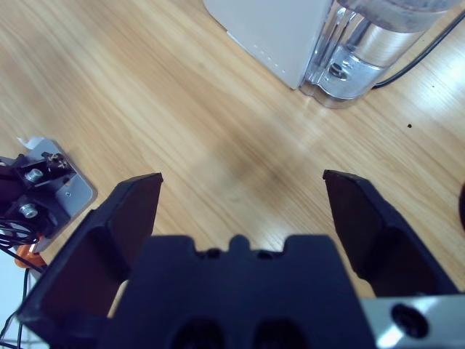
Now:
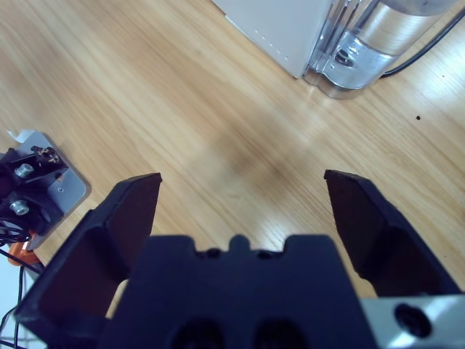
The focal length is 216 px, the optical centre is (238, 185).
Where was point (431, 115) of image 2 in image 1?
[422, 124]
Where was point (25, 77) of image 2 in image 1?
[35, 87]
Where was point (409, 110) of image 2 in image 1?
[401, 118]
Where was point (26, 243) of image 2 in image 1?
[33, 245]
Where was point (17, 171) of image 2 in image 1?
[28, 176]
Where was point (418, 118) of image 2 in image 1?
[409, 126]
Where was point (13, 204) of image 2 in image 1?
[22, 207]
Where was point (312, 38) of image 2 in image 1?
[307, 52]
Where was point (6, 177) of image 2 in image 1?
[17, 181]
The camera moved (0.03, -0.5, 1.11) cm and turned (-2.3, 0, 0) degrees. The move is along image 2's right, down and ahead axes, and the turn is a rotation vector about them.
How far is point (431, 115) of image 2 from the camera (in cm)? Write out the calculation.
Match in image 1: (422, 124)
Lens distortion: small
Without the rotation = (422, 124) rotated by (2.3, 0, 0) degrees = (424, 115)
Shift in x = 424 - 431 = -7 px, too small to triangulate
Depth by eye ≈ 24.6 cm
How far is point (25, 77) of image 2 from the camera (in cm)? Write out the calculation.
Match in image 1: (35, 87)
Lens distortion: too large to triangulate
Depth by eye ≈ 28.0 cm
